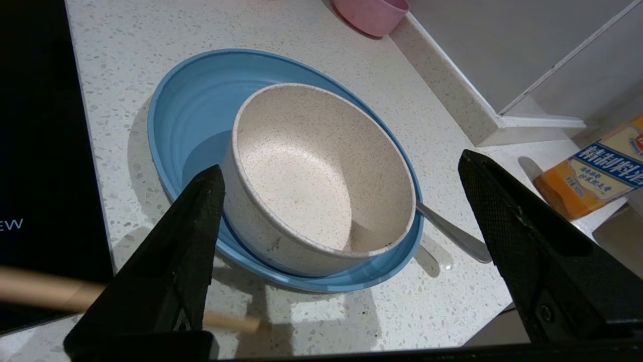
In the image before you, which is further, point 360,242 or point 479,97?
point 479,97

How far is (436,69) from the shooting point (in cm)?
49.3

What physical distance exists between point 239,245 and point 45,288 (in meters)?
0.082

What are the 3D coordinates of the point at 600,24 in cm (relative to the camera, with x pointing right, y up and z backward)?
(29.8, 17.1, -33.7)

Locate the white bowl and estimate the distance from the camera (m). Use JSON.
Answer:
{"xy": [322, 171], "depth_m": 0.245}

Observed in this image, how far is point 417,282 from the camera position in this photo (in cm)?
24.4

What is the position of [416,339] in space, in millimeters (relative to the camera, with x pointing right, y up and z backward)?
(65, -102, -214)

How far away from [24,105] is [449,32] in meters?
0.500

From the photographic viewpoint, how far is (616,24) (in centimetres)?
33.5

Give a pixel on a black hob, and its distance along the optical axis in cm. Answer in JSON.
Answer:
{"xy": [45, 150], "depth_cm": 16.4}

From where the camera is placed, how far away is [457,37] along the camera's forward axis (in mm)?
468

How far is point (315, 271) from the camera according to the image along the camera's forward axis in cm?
16.6

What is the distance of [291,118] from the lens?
22.4 centimetres

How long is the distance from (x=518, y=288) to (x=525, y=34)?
429 millimetres

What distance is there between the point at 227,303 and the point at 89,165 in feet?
0.341

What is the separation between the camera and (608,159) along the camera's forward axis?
1.396 ft

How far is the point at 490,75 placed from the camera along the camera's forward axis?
440 mm

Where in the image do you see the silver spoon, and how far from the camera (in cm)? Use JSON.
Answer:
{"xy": [452, 234], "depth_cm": 23.9}

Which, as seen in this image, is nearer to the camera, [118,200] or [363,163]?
[118,200]

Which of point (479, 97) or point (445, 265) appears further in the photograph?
point (479, 97)

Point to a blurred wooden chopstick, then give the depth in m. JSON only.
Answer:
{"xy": [45, 293], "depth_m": 0.133}

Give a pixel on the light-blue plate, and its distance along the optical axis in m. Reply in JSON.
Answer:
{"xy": [190, 100], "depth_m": 0.222}
